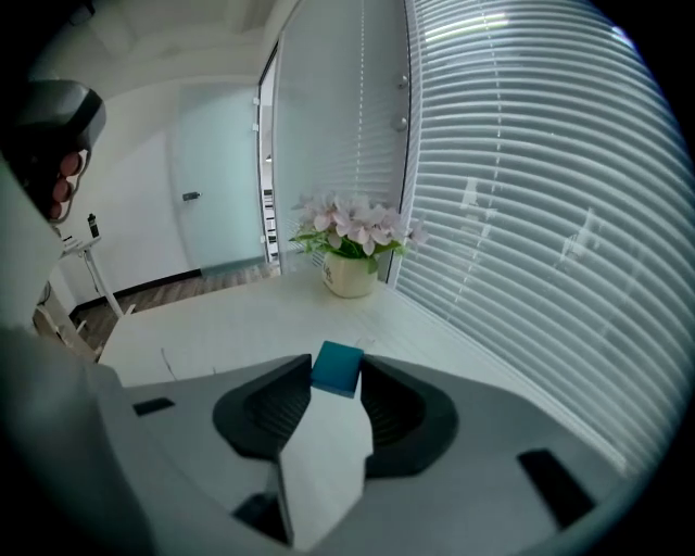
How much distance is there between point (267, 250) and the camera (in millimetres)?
2176

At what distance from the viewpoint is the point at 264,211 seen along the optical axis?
1.924 meters

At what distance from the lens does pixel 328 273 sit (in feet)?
1.047

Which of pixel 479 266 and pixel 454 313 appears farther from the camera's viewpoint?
pixel 454 313

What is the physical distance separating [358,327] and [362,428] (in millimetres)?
142

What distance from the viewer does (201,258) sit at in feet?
5.545

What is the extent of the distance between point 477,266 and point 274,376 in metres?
0.327

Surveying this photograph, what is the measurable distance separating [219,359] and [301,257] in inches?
30.95

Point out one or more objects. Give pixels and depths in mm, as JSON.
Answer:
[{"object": "flower pot", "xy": [350, 272], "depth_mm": 295}, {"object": "blue block", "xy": [339, 369], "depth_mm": 96}]

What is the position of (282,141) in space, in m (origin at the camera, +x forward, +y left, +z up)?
(0.797, 0.347, 0.813)

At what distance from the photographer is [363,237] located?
0.224 metres

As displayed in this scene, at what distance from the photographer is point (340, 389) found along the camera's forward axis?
8.8cm

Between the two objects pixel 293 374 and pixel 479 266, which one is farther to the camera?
pixel 479 266

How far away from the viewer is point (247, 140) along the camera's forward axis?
1414 mm

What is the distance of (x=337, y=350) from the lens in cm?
10.3

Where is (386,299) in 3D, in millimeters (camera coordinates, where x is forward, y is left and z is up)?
(319, -91, -46)

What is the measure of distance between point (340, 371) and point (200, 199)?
89.19 inches

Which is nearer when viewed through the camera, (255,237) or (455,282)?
(455,282)
